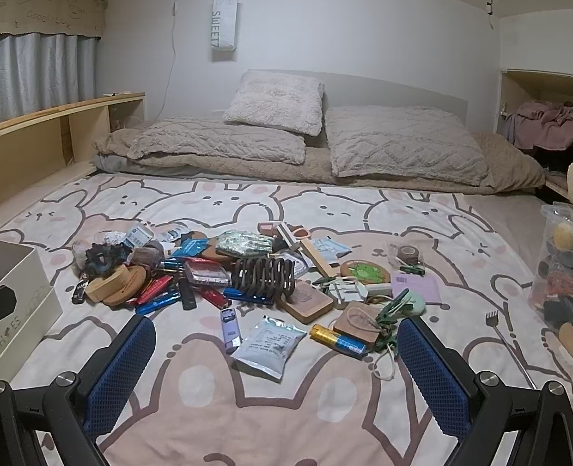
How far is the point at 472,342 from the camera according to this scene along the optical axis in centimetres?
34.5

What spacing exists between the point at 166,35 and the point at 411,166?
1309 mm

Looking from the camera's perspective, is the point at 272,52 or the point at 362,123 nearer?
the point at 362,123

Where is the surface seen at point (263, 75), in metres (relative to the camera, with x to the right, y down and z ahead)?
(-0.098, -0.694, 1.119)

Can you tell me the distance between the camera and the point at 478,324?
379 mm

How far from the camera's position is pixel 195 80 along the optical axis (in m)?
1.221

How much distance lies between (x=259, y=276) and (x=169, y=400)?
0.751 ft

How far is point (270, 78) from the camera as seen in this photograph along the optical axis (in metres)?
1.097

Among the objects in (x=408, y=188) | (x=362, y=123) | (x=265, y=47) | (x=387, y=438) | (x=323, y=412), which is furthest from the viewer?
(x=265, y=47)

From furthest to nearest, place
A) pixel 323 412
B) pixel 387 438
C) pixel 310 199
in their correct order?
pixel 310 199 > pixel 323 412 > pixel 387 438

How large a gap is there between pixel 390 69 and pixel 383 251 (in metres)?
1.047

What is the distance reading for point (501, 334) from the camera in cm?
34.9

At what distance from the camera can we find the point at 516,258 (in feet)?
1.785

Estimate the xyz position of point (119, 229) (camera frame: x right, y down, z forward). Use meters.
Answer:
(-0.418, -0.010, 0.629)

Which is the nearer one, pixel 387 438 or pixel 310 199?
pixel 387 438

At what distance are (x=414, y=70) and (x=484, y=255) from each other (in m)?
1.045

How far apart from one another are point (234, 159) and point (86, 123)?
75.0 cm

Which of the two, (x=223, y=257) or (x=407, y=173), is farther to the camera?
(x=407, y=173)

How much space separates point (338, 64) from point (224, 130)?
645 mm

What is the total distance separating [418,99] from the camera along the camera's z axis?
1213mm

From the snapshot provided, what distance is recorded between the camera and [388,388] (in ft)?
0.965

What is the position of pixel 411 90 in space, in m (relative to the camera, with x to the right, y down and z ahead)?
(0.627, -0.704, 1.196)

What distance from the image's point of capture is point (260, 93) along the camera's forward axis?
3.473ft
